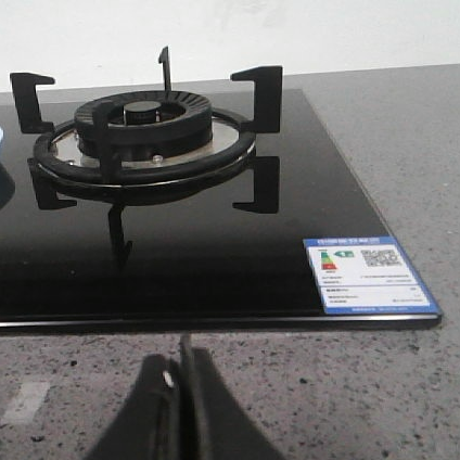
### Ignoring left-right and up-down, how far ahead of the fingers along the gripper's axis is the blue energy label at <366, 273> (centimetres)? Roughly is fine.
14 cm

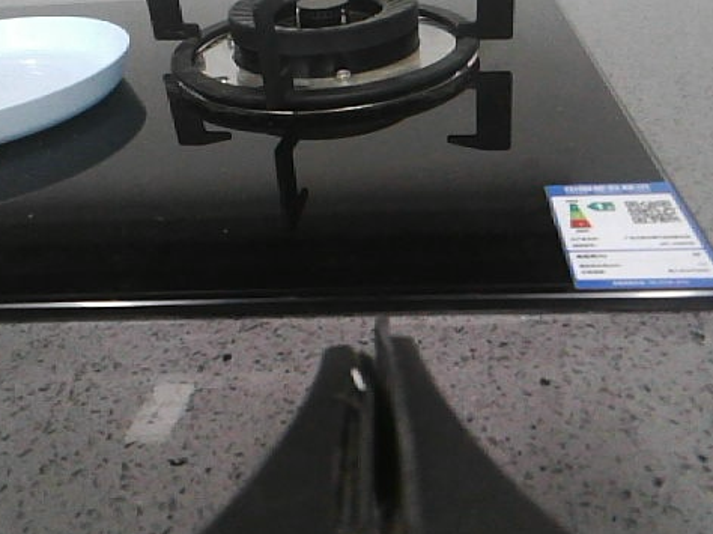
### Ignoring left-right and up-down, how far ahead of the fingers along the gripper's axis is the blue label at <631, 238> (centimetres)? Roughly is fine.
13 cm

